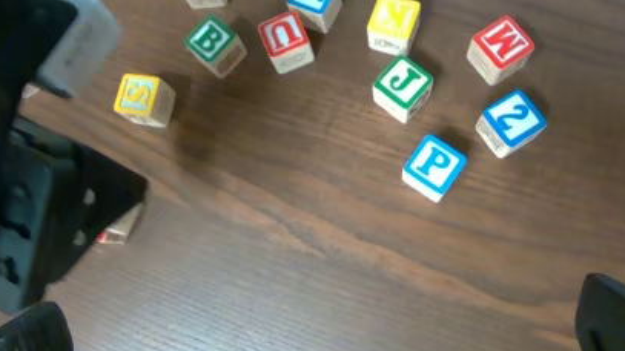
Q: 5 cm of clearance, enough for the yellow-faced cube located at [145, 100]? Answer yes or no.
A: yes
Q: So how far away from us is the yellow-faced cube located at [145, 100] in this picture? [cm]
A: 36.1 cm
